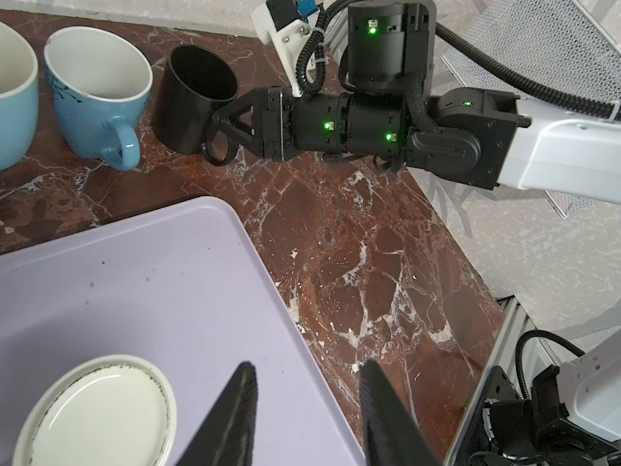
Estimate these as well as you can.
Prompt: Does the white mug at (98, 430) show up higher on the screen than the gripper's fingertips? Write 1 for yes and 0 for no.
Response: 0

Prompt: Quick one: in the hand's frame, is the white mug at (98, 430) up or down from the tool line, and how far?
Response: down: 11.0 cm

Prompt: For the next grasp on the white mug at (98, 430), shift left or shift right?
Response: left

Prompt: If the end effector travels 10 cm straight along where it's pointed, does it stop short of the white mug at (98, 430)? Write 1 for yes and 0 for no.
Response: 0

